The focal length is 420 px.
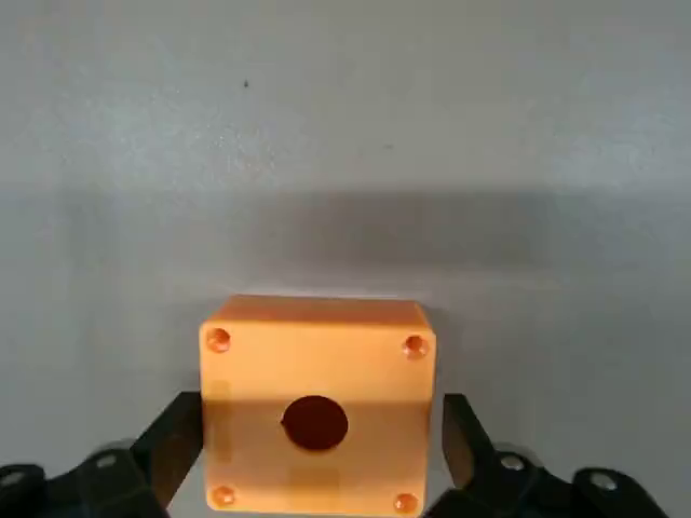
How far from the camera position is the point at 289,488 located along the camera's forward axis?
0.473 ft

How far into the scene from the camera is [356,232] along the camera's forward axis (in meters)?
0.16

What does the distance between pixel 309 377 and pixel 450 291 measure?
0.07m

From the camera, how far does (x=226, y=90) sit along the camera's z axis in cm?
15.1

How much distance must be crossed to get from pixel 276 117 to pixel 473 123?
72 mm

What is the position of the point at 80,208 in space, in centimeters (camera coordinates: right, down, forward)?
(-10.2, -2.1, 15.9)

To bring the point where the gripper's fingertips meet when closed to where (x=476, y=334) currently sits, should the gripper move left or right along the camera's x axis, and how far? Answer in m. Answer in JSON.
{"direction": "right", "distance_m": 0.060}

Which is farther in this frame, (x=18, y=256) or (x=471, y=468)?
(x=18, y=256)

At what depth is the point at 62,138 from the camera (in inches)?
6.06

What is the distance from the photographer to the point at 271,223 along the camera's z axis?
159mm

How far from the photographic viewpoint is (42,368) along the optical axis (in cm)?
17.0

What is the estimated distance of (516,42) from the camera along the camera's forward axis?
0.15 meters

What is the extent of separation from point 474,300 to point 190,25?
0.477 ft

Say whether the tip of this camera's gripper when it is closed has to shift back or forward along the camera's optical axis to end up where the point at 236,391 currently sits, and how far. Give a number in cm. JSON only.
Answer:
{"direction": "back", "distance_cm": 1.8}

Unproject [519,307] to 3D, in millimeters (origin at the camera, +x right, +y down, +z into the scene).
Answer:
(68, 17, 164)

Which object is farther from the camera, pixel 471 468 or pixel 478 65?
pixel 478 65

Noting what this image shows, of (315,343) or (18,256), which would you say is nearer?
(315,343)

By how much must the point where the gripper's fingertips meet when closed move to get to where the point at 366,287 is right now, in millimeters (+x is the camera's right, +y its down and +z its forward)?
(16, -42, 8)

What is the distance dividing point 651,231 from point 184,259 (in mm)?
180

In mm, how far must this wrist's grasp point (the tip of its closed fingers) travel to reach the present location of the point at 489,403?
69

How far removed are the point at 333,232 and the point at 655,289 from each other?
128 millimetres

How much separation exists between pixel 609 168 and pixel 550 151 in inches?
0.93

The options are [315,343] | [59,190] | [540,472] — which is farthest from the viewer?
[59,190]

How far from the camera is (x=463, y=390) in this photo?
0.560 feet

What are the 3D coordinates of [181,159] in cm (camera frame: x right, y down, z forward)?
(-6.1, -3.9, 15.5)

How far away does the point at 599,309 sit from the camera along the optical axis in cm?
16.4

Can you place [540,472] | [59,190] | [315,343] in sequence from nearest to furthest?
[540,472]
[315,343]
[59,190]
